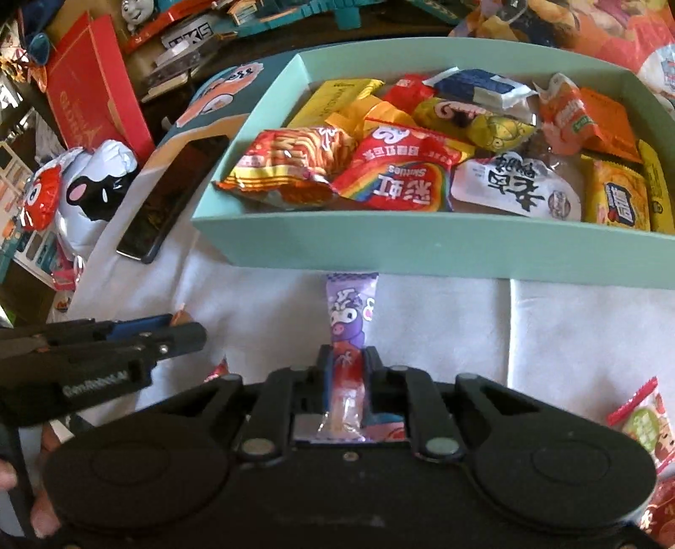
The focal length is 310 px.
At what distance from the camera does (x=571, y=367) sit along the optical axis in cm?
14.0

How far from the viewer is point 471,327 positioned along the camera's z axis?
16.6 centimetres

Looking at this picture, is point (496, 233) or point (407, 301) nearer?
point (496, 233)

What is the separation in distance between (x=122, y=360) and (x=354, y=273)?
5.44 inches

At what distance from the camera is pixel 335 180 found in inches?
8.01

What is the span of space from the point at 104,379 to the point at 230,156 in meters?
0.170

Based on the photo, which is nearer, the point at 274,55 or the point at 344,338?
the point at 344,338

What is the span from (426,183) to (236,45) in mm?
582

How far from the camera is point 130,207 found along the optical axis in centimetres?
31.9

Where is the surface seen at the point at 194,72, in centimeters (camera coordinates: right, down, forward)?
(-31.5, -41.9, 47.8)

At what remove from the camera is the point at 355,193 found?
0.199 m

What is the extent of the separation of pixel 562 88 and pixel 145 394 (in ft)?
1.480

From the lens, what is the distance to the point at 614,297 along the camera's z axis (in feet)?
0.487

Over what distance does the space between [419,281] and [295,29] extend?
0.545m

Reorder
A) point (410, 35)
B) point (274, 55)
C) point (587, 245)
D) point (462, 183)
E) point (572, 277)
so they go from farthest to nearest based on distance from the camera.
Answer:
point (274, 55)
point (410, 35)
point (462, 183)
point (572, 277)
point (587, 245)

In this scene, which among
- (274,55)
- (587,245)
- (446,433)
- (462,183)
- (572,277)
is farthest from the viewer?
(274,55)

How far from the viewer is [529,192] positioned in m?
0.177

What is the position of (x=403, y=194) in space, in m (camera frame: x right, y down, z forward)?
(0.035, -0.055, 0.196)

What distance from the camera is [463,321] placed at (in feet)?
0.556

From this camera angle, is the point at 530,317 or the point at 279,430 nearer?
the point at 279,430

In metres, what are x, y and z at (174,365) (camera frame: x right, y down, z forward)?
(-0.127, 0.062, 0.196)

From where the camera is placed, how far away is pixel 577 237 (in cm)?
12.3

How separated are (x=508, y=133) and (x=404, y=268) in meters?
0.113
